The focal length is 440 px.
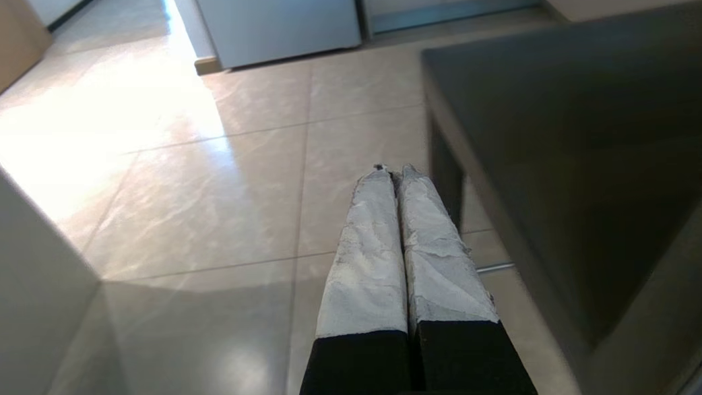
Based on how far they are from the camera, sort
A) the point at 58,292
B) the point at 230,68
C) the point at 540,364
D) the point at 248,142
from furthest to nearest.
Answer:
the point at 230,68
the point at 248,142
the point at 58,292
the point at 540,364

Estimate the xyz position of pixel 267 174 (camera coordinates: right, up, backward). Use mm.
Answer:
(-257, 73, -1363)

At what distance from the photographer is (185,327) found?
0.982 metres

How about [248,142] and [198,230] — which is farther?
[248,142]

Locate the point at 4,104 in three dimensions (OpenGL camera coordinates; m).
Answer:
(-1.693, 0.453, -2.143)

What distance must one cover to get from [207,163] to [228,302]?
60.1cm

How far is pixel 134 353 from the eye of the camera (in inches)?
37.43

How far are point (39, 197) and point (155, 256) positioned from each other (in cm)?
63.4

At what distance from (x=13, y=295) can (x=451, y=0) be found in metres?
1.816

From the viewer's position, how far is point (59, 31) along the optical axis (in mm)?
2959

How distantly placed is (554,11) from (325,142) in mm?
989

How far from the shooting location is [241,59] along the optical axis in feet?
6.276

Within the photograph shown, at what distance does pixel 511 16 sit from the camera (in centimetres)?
187.3

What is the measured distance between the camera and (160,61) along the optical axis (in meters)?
2.208

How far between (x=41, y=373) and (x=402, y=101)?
4.167 ft

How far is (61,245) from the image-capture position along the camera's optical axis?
39.80 inches

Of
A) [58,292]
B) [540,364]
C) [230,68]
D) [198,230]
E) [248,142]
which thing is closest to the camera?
[540,364]

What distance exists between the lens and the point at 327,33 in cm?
185.1

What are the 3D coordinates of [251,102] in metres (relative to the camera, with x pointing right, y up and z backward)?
(-0.386, 0.372, -1.724)

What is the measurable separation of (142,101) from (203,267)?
3.655ft

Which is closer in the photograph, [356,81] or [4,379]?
[4,379]

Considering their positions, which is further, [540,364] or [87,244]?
[87,244]

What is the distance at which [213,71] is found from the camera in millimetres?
1998
